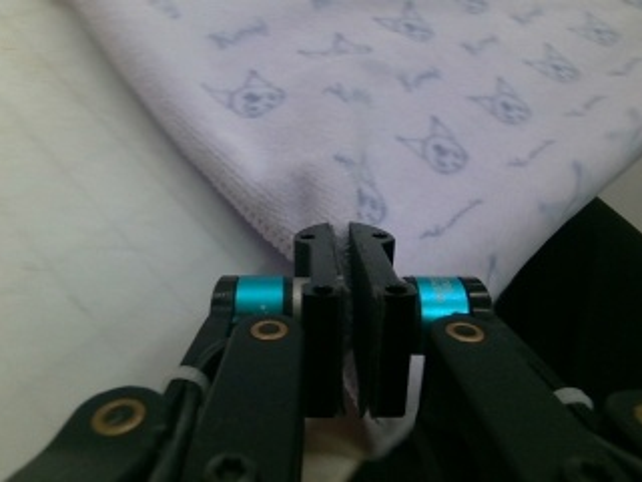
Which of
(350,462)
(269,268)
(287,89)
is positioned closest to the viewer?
(350,462)

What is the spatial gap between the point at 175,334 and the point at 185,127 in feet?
0.197

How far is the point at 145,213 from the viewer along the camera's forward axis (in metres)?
0.126

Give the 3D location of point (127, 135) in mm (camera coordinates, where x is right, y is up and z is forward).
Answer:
(-63, 34, 138)

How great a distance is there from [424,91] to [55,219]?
0.146 m

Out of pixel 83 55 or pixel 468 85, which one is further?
pixel 468 85

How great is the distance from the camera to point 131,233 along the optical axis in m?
0.122

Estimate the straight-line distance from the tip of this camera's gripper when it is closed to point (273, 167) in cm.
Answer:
3.4

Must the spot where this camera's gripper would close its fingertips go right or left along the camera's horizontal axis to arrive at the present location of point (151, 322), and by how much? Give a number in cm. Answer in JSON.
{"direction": "left", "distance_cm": 4.8}

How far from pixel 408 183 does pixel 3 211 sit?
0.400 ft

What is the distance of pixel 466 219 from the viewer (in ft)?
0.467

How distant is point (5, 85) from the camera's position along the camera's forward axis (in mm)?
134

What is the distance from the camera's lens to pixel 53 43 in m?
0.149

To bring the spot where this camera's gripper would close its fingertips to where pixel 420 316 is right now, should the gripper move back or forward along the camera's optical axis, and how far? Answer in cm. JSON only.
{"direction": "back", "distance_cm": 3.4}

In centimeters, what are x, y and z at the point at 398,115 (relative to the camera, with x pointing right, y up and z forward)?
(3.0, 4.9, 17.1)

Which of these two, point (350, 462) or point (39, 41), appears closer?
point (350, 462)

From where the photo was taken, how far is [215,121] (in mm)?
131

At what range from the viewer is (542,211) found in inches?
6.29

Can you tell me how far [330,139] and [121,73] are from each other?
7.4 centimetres

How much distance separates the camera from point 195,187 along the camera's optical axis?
0.428ft

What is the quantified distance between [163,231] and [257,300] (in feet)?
0.188

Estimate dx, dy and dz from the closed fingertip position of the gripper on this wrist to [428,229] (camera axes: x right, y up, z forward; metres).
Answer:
(0.029, 0.011, 0.021)

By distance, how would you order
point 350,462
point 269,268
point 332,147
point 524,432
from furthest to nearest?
point 332,147 → point 269,268 → point 350,462 → point 524,432

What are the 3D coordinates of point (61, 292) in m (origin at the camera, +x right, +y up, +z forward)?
(-0.067, -0.013, 0.108)

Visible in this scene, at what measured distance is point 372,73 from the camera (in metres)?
0.179

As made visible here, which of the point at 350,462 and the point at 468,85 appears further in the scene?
the point at 468,85

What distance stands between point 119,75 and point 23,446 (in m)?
0.118
